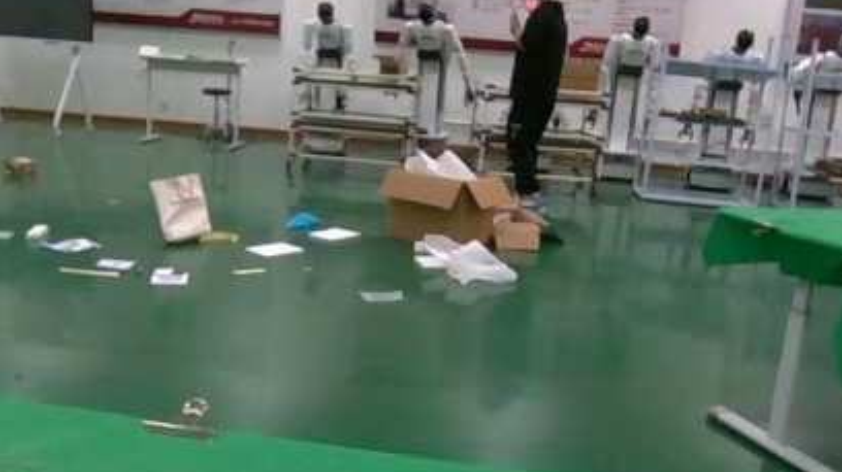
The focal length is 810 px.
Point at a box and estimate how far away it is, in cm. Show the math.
Pixel: (424, 203)
Endpoints: (387, 203), (494, 212)
Size in pixels = √((494 − 387)² + (212 − 203)²) = 107 px
Actual size ≈ 57.5 cm
Distance = focal length × actual size / size in pixels = 810 × 57.5 / 107 = 435.3 cm
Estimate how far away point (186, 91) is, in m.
6.700
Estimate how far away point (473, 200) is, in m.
4.282
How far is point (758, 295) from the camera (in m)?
3.817
